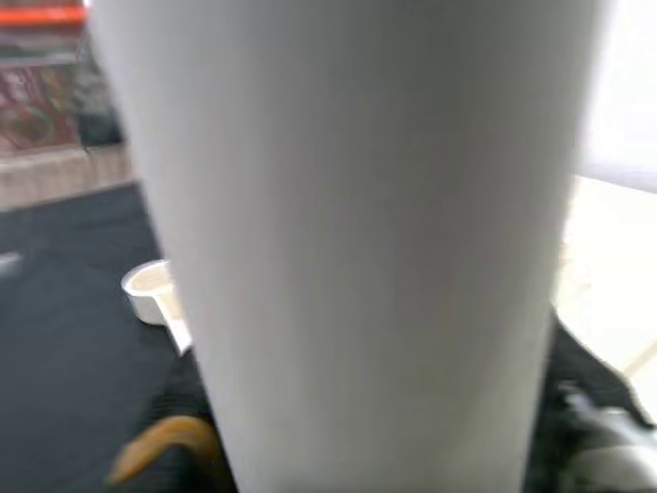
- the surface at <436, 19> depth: 4 centimetres
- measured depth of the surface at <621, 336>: 31 centimetres
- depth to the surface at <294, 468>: 7 centimetres
